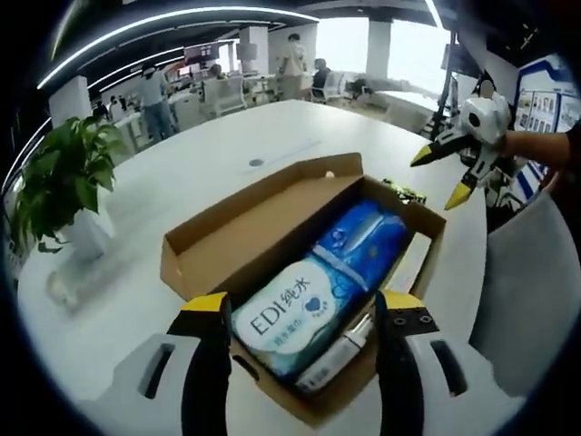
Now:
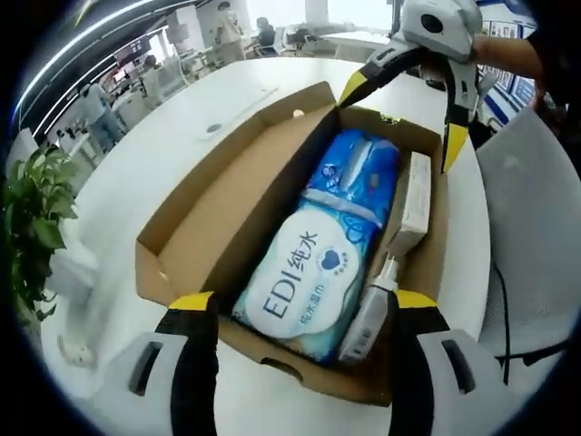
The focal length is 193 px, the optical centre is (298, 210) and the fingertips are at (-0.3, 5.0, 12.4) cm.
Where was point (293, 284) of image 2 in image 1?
[279, 313]
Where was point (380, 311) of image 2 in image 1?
[343, 358]
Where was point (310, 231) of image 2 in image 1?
[306, 278]
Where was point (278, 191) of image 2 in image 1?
[293, 238]
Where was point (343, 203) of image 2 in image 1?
[340, 264]
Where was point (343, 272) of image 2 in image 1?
[319, 317]
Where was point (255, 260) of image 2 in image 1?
[256, 287]
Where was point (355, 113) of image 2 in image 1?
[376, 188]
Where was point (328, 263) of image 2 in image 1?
[310, 306]
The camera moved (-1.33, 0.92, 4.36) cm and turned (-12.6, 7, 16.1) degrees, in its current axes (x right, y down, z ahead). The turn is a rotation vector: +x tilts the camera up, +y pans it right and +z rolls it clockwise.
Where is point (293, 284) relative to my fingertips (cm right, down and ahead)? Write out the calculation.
In image 1: (279, 313)
Lens distortion: too large to triangulate
Depth ~ 14.0 cm
Right of the camera ~ -0.4 cm
Down from the camera ~ 5.6 cm
From the fingertips = (right, down, depth) - fingertips = (-0.4, 5.6, 14.0) - (-0.3, 5.0, 12.4) = (-0.1, 0.6, 1.6) cm
Is that point where the fingertips would close? no
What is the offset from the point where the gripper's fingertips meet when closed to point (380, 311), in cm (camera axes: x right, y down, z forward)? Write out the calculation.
In image 1: (343, 358)
Lens distortion: too large to triangulate
Depth ~ 14.9 cm
Right of the camera ~ 7.6 cm
Down from the camera ~ 9.3 cm
From the fingertips = (right, down, depth) - fingertips = (7.6, 9.3, 14.9) - (-0.3, 5.0, 12.4) = (7.9, 4.3, 2.5) cm
Is that point where the fingertips would close? no
